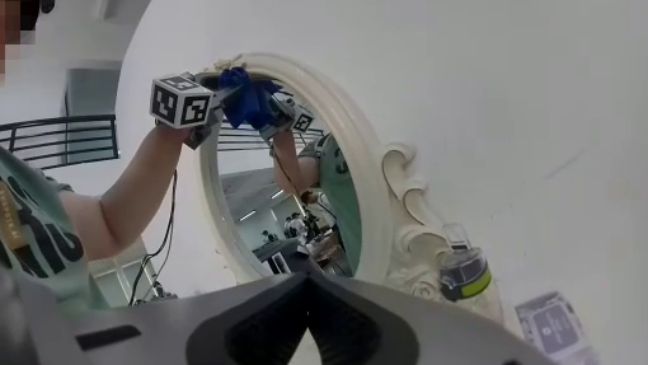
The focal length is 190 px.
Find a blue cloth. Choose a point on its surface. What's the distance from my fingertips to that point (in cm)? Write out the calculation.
Where the fingertips would meet: at (296, 270), depth ≈ 10.7 cm
Blue cloth: at (247, 106), depth ≈ 39.6 cm
Ahead = object depth - fingertip depth = 39.6 - 10.7 = 28.9 cm
Right of the fingertips ≈ -12.7 cm
Down from the fingertips ≈ -21.5 cm
Straight-line distance = √(ahead² + right² + down²) = √(28.9² + (-12.7)² + (-21.5)²) = 38.2 cm
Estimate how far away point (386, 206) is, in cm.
26.8
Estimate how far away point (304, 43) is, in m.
0.31
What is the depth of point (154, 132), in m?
0.29
